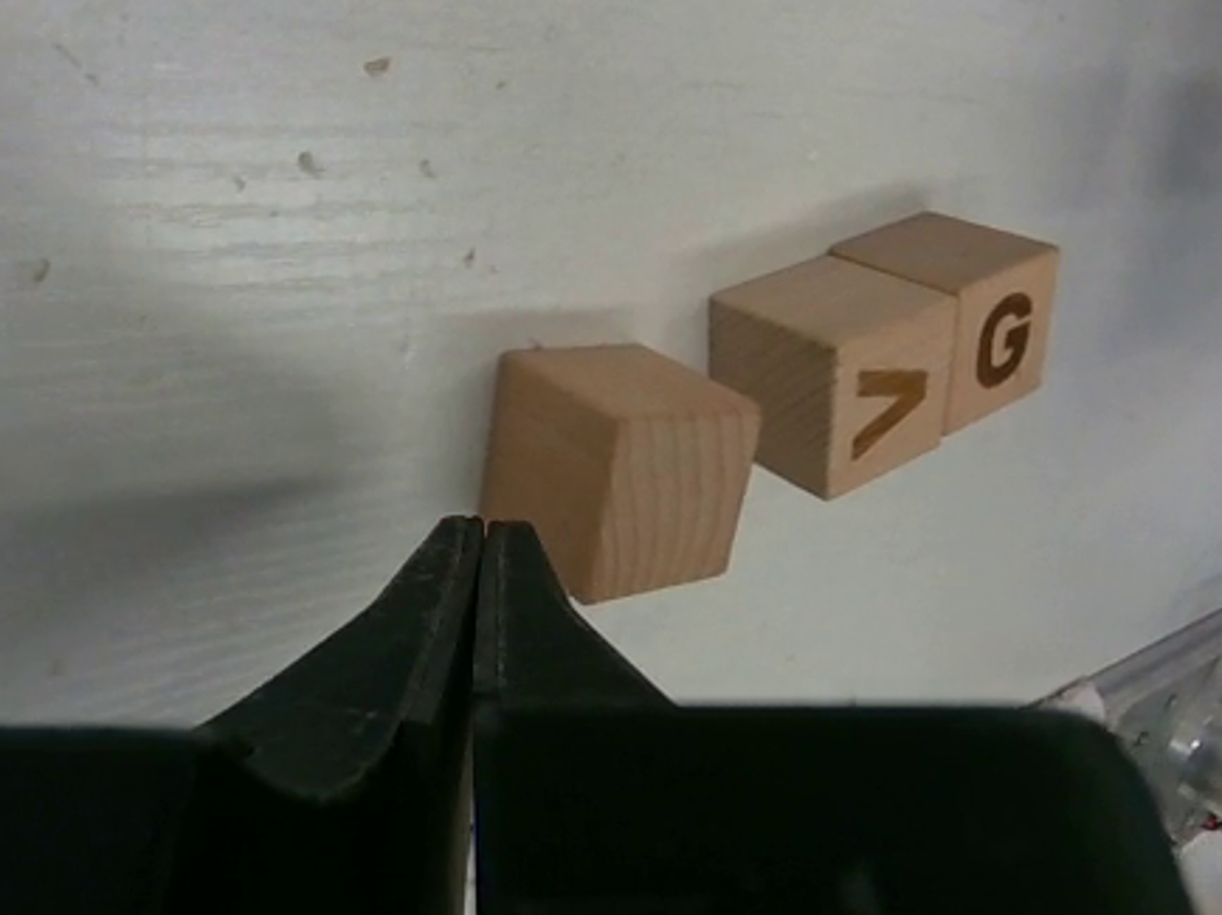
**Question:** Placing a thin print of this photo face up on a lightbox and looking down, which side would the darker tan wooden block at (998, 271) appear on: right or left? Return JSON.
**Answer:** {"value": "right"}

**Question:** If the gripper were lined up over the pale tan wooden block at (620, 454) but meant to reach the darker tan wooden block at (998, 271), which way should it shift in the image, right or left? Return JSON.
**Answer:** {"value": "right"}

